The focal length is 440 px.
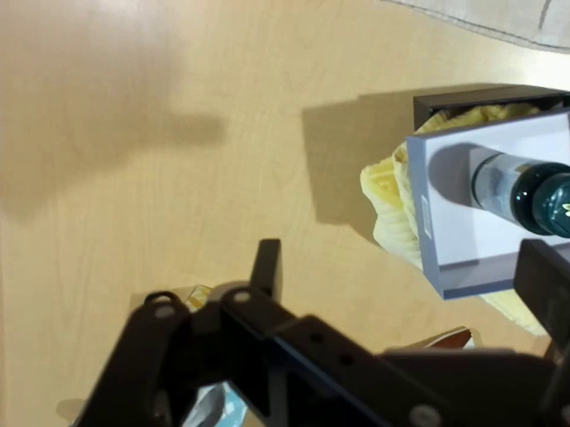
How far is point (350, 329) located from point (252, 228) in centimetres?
18.9

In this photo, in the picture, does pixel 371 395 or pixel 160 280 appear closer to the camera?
pixel 371 395

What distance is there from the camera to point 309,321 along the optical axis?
0.318 feet

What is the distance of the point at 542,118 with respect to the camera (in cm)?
34.1

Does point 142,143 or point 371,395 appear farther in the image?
point 142,143

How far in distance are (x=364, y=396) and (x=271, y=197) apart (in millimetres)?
462

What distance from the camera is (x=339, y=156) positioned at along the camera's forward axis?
500mm

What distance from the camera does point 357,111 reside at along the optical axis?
480 millimetres

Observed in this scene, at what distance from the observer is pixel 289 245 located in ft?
1.80

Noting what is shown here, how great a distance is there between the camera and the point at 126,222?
57.3 centimetres

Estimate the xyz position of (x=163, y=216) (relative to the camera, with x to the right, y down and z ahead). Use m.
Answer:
(-0.152, 0.003, 0.562)

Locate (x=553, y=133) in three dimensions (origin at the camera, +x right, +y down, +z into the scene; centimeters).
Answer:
(22.3, -6.7, 34.6)

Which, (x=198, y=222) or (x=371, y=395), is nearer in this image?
(x=371, y=395)

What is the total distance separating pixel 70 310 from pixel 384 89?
1.695 ft

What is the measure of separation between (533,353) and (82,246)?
23.93 inches

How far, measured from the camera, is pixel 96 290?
24.29 inches

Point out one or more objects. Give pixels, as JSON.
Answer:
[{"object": "yellow cloth", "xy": [392, 198]}]

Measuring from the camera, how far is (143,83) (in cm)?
51.0
